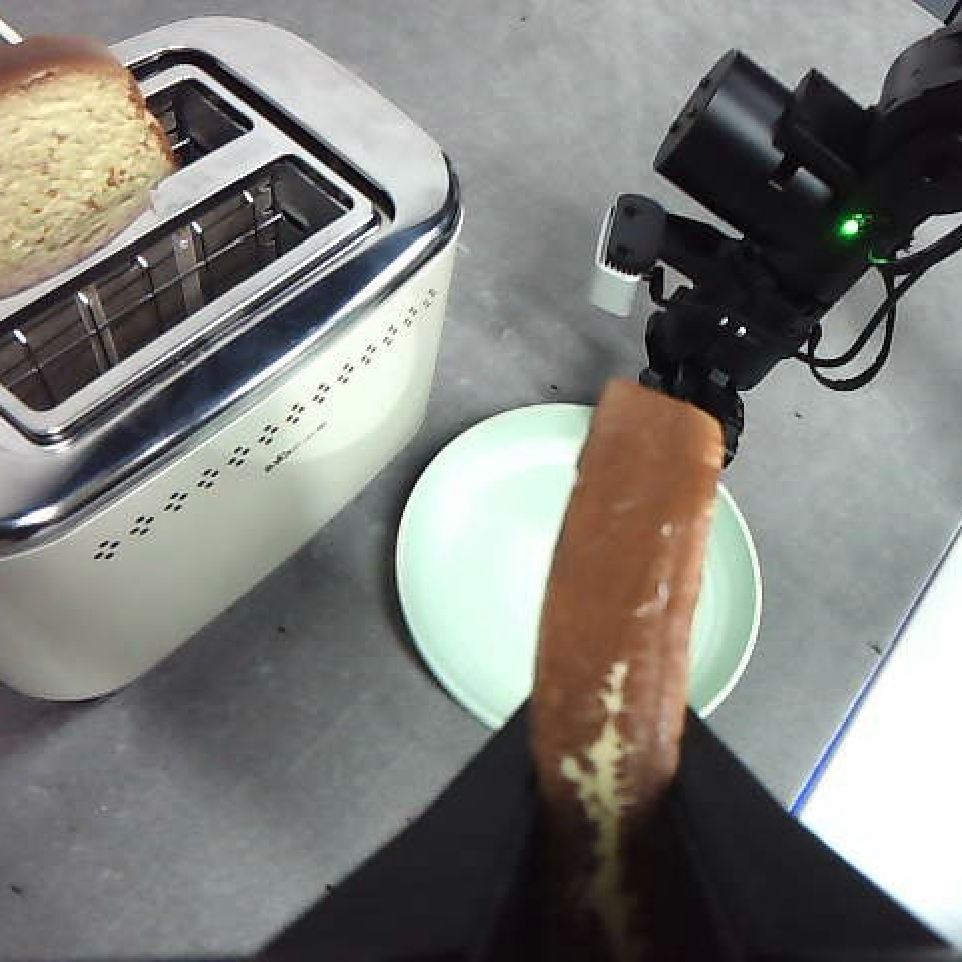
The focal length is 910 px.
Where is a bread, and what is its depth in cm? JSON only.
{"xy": [624, 580], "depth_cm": 8.7}
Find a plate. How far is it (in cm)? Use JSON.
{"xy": [482, 572], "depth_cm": 49.5}
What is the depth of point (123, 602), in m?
0.343
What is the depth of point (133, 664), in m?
0.394
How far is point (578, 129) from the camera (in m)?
0.695
